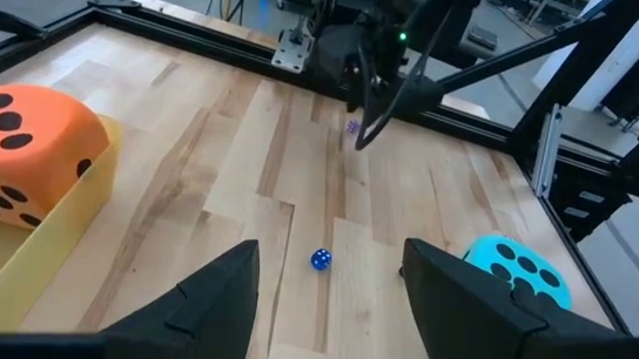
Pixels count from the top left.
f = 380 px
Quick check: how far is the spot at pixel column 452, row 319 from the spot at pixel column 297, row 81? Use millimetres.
about 575 mm
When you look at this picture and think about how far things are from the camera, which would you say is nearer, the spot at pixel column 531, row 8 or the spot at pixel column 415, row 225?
the spot at pixel column 415, row 225
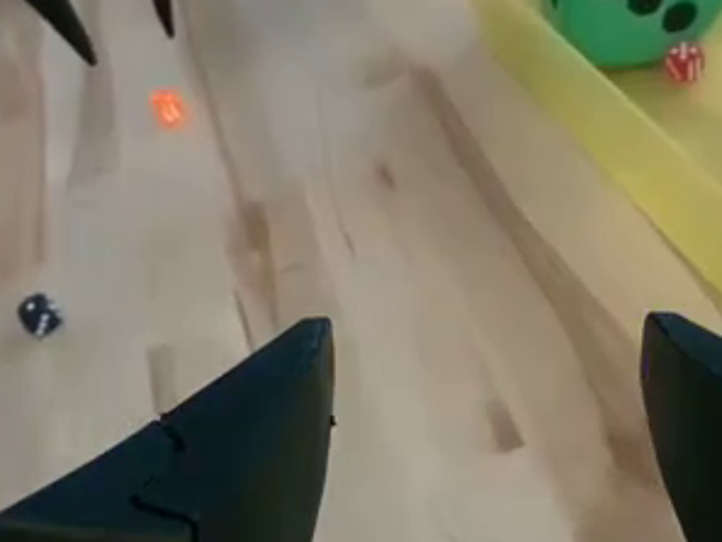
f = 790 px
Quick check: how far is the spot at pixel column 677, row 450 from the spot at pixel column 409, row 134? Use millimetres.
about 315 mm
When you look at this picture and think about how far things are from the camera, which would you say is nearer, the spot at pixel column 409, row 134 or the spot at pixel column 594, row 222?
the spot at pixel column 594, row 222
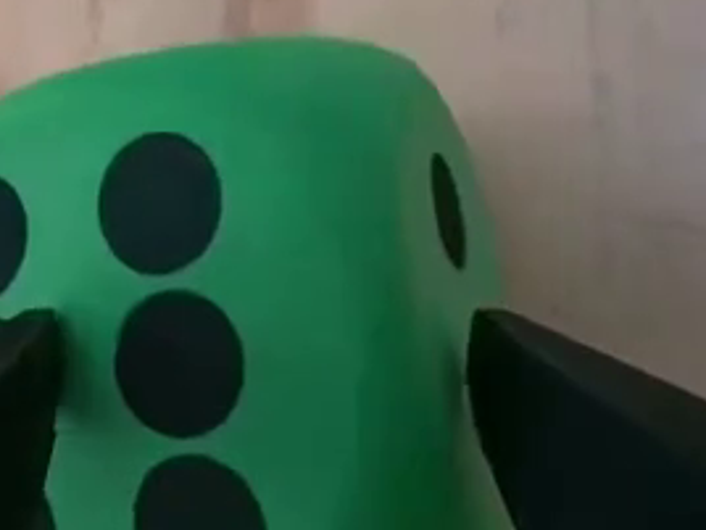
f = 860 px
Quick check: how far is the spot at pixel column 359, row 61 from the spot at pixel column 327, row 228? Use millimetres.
about 27 mm
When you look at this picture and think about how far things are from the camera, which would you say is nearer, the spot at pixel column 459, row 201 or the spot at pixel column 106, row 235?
the spot at pixel column 106, row 235
